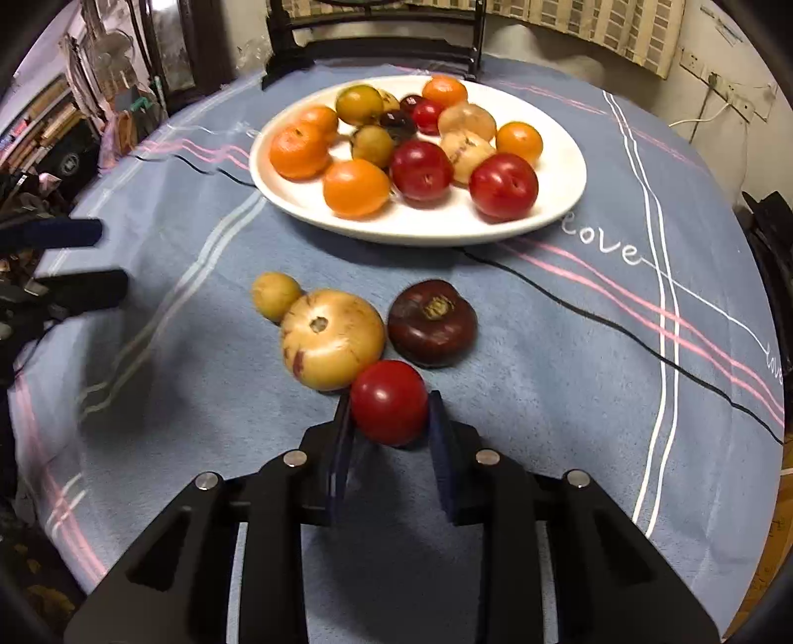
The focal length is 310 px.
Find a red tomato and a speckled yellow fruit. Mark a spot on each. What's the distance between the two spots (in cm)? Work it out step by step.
Red tomato: at (389, 392), depth ≈ 10.3 cm
Speckled yellow fruit: at (273, 292), depth ≈ 13.9 cm
Offset in the image plane ≈ 6.8 cm
Depth offset = 13.9 - 10.3 = 3.6 cm
Total distance = √(offset in the image plane² + depth offset²) = √(6.8² + 3.6²) = 7.7 cm
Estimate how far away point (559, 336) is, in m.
0.139
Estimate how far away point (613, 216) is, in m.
0.177
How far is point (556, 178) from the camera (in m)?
0.177
